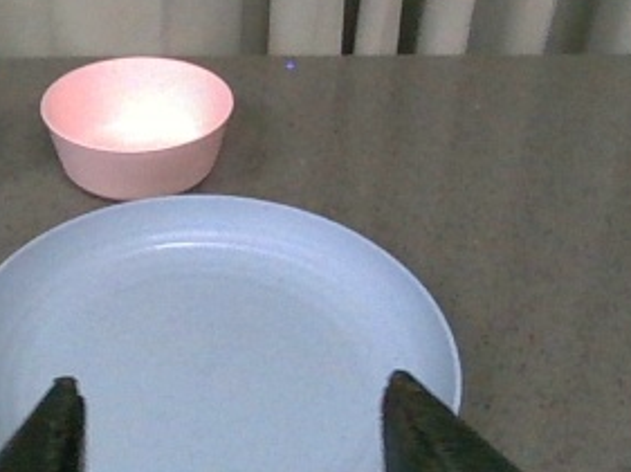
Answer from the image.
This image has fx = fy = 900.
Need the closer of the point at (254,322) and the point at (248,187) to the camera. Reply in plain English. Going with the point at (254,322).
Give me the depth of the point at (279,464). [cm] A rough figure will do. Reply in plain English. Close to 37 cm.
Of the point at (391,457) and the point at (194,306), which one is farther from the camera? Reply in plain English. The point at (194,306) is the farther one.
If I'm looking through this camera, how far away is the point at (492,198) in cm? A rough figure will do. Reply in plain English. Somewhere near 57 cm.
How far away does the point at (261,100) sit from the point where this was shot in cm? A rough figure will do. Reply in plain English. It's about 66 cm away.
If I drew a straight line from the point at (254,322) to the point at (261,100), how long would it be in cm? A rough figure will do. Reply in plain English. Close to 26 cm.
